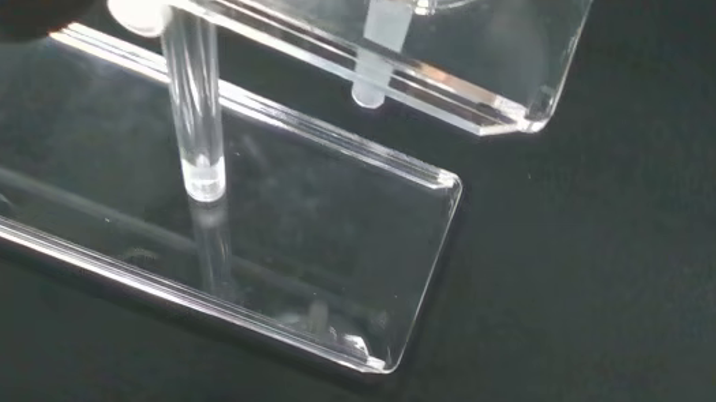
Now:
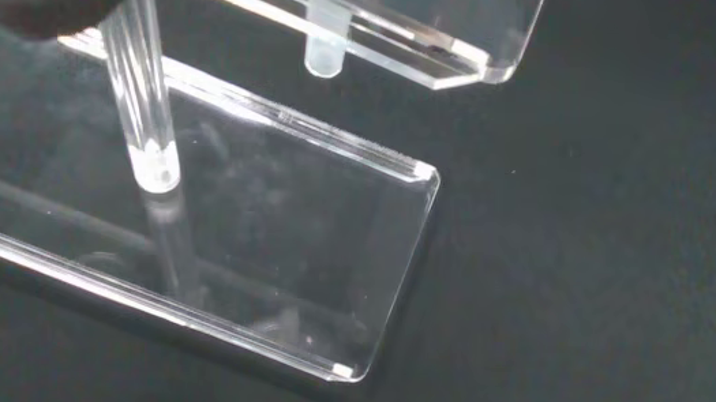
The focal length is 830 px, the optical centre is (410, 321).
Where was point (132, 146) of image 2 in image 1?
[185, 160]
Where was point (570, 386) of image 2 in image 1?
[582, 376]
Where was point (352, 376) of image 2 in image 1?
[384, 368]
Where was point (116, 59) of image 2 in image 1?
[177, 83]
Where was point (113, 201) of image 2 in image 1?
[165, 208]
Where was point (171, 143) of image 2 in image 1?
[220, 158]
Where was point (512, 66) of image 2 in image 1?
[546, 118]
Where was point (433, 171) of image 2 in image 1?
[455, 178]
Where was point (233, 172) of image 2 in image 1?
[273, 181]
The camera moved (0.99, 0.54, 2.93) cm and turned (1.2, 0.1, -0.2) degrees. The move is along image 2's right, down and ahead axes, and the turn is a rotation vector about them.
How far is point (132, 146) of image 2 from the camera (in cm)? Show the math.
In image 1: (185, 160)
Lens distortion: small
Corrected for the turn = (185, 160) rotated by (-1.2, -0.1, 0.2) degrees = (185, 177)
Parallax in x = 185 − 132 = 53 px
Pixels from centre = 185 − 410 = -225 px
Depth = (focal length × move right − pixels from centre × move ahead) / parallax = (830 × 0.99 − (-225) × 2.93) / 53 = (821.7 − (-659.25)) / 53 = 1480.95 / 53 = 27.9 cm
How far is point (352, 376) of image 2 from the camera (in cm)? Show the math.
In image 1: (384, 368)
Lens distortion: small
Corrected for the turn = (384, 368) rotated by (-1.2, -0.1, 0.2) degrees = (382, 385)
Parallax in x = 382 − 352 = 30 px
Pixels from centre = 382 − 410 = -28 px
Depth = (focal length × move right − pixels from centre × move ahead) / parallax = (830 × 0.99 − (-28) × 2.93) / 30 = (821.7 − (-82.04)) / 30 = 903.74 / 30 = 30.1 cm
